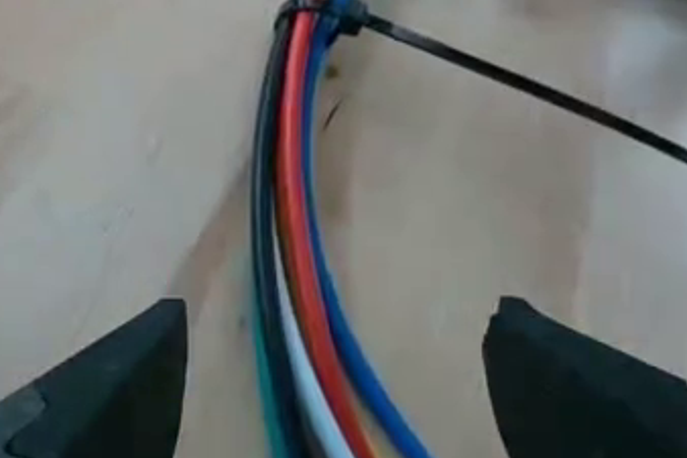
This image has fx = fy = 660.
Give me the range from the camera to the thin black ziptie located at column 570, row 110. Give it in m.
Answer: 0.213
Is the thin black ziptie located at column 570, row 110 leftward or rightward of the gripper?
Answer: right
From the hand camera, give the thin black ziptie located at column 570, row 110's vertical offset from the gripper centerline. Give it in m. Positive means up.
Answer: 0.015
